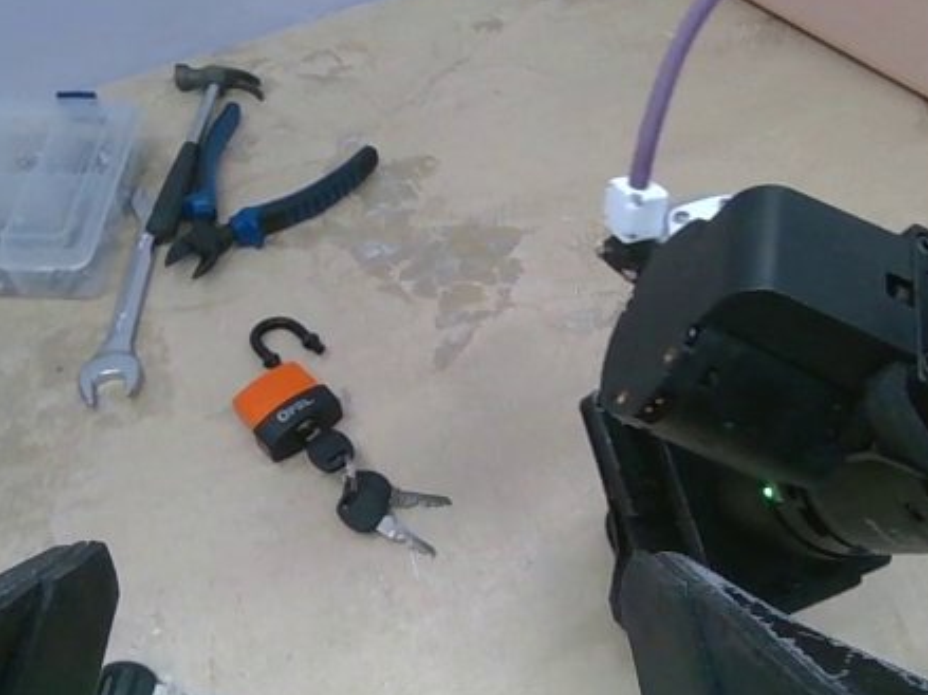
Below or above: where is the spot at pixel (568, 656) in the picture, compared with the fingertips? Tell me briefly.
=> In the picture, the spot at pixel (568, 656) is below the fingertips.
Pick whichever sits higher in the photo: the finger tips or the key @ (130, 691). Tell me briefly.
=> In the photo, the finger tips appear higher than the key @ (130, 691).
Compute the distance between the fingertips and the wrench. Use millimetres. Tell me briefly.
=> Distance from the fingertips to the wrench: 399 millimeters.
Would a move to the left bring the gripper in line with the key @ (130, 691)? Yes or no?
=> Yes.
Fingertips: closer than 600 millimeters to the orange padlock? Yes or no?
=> Yes.
